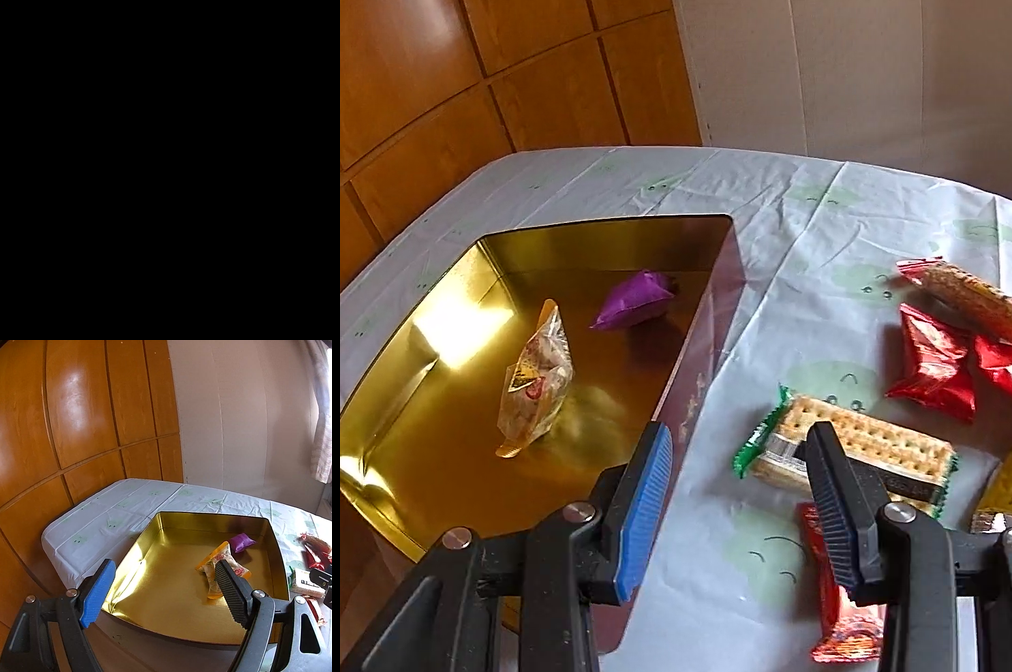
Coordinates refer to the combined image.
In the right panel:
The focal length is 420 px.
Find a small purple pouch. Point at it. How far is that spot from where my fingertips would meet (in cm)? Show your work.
Where the fingertips would meet: pixel (740, 435), depth ≈ 12.9 cm
Small purple pouch: pixel (635, 308), depth ≈ 27.1 cm
Ahead = object depth − fingertip depth = 27.1 − 12.9 = 14.2 cm
Right of the fingertips ≈ -6.8 cm
Down from the fingertips ≈ -4.4 cm
Straight-line distance = √(ahead² + right² + down²) = √(14.2² + (-6.8)² + (-4.4)²) = 16.3 cm
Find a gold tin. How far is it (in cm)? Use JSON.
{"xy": [411, 325], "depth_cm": 29.1}
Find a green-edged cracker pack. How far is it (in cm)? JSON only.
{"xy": [873, 441], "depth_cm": 19.0}
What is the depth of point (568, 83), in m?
0.91
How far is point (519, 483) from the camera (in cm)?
21.8
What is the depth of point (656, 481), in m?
0.10
